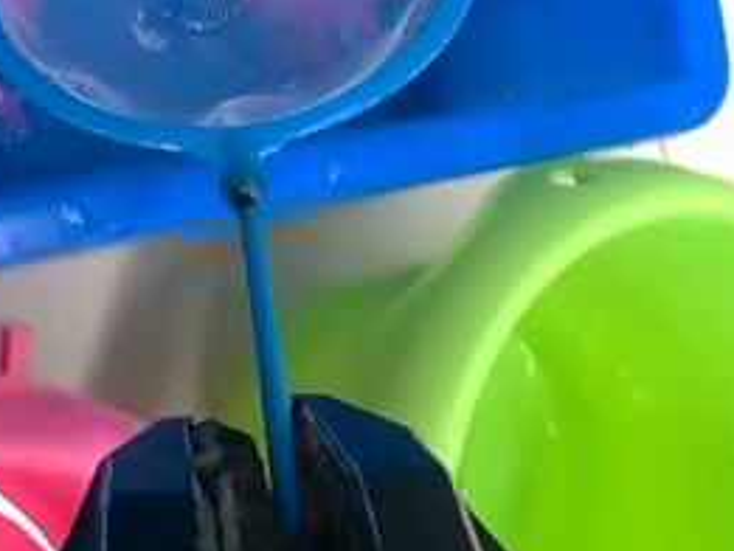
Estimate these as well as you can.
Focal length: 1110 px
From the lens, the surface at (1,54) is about 16 cm away.
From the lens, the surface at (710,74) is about 21 cm away.
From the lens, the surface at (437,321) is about 17 cm away.
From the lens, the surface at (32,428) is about 14 cm away.
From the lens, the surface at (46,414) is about 15 cm away.
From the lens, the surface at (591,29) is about 22 cm away.
